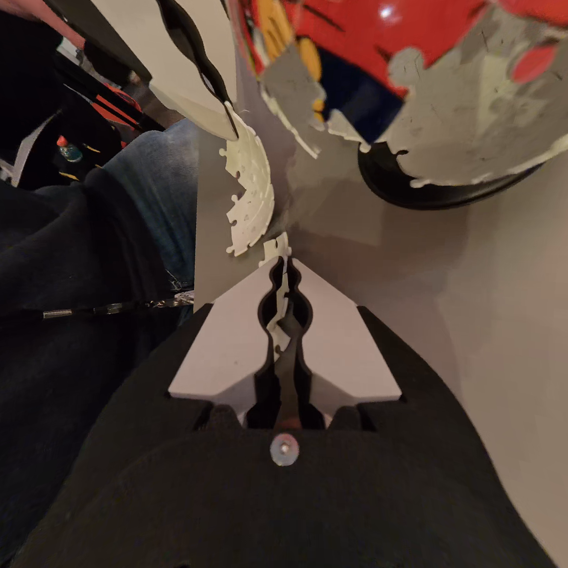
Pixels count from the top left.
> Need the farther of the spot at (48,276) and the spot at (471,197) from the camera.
The spot at (48,276).
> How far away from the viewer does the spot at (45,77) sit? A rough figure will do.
21 cm.
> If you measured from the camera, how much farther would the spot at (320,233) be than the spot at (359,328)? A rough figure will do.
7 cm.
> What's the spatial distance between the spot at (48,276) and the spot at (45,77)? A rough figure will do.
18 cm.
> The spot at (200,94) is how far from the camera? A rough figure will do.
15 cm.
